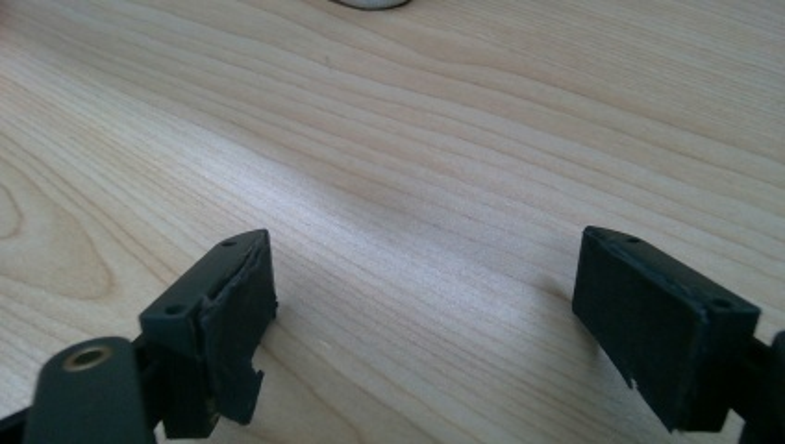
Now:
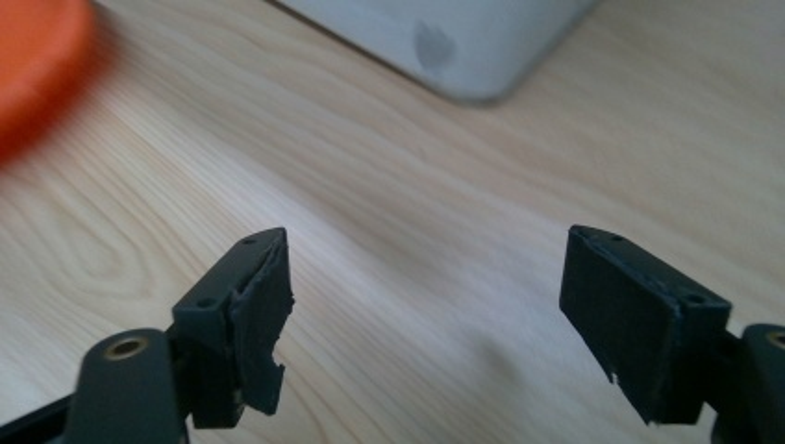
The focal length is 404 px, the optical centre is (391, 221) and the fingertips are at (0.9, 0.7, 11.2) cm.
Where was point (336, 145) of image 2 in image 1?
[233, 63]
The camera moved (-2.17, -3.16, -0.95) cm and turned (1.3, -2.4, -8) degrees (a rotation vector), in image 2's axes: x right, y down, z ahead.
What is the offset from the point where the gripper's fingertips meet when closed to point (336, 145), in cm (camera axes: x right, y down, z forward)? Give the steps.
Match in image 1: (233, 63)
Lens distortion: small
Without the rotation = (233, 63) rotated by (-1.3, 2.4, 8) degrees = (276, 57)
Parallax in y = 57 - 145 = -88 px
Pixels from centre = 57 - 221 = -164 px
Depth = (focal length * move down - pixels from centre * move ahead) / parallax = (404 * (-3.16) - (-164) * (-0.95)) / (-88) = (-1276.64 - 155.8) / (-88) = -1432.44 / (-88) = 16.3 cm
Right of the camera = (x - centre x) * depth / focal length = (336 - 391) * 16.3 / 404 = -2.2 cm
Down from the camera = (y - centre y) * depth / focal length = (145 - 221) * 16.3 / 404 = -3.1 cm
From the fingertips = (right, down, depth) - fingertips = (-2.2, -3.1, 16.3) - (0.9, 0.7, 11.2) = (-3.1, -3.8, 5.1) cm
Is that point where the fingertips would close? no
